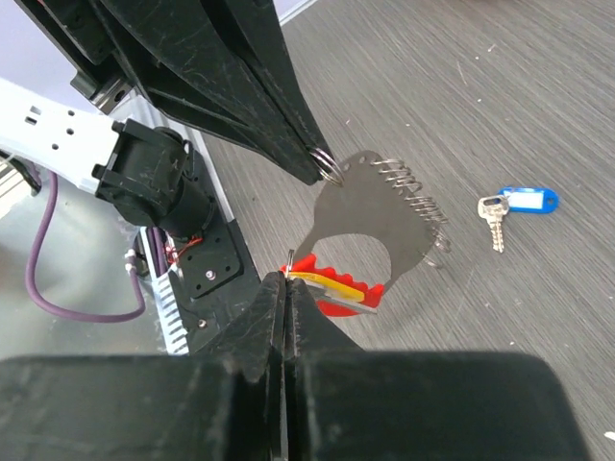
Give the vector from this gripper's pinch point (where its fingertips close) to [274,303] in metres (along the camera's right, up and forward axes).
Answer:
(-0.001, 0.000, -0.035)

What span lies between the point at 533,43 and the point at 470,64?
6.1 cm

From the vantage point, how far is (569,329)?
31.8cm

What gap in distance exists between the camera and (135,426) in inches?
1.20

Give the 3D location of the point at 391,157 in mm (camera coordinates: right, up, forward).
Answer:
(87, 76, 437)

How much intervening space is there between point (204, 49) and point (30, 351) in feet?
1.837

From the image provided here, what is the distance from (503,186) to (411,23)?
0.246m

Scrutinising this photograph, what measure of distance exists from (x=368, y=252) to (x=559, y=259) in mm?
159

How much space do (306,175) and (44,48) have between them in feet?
1.938

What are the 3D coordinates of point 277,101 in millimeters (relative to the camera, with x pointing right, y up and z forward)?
(-11, 48, 154)

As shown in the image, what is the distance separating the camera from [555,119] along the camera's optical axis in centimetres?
38.8

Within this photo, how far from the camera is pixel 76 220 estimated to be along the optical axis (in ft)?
1.962

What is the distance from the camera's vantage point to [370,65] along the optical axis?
1.639 feet

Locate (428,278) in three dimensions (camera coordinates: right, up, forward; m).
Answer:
(0.107, -0.042, 0.373)

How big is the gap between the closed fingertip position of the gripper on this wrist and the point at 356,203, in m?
0.050

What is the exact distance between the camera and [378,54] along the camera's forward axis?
0.503 meters

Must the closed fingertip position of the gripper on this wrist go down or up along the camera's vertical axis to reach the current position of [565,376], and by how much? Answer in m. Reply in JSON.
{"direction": "down", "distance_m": 0.087}

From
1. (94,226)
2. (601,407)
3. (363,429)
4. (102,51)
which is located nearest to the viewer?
(363,429)

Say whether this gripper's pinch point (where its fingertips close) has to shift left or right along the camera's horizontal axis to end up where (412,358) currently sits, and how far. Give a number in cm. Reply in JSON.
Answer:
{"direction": "right", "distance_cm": 1.7}

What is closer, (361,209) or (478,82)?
(361,209)

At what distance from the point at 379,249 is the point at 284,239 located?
10.4cm

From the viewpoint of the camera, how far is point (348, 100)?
491mm

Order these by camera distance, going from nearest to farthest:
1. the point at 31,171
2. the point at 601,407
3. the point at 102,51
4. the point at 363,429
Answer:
the point at 363,429, the point at 102,51, the point at 601,407, the point at 31,171

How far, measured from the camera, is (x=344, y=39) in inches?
21.01

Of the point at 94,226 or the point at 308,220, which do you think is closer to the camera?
the point at 308,220

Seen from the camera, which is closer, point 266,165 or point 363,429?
point 363,429

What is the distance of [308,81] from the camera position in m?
0.528
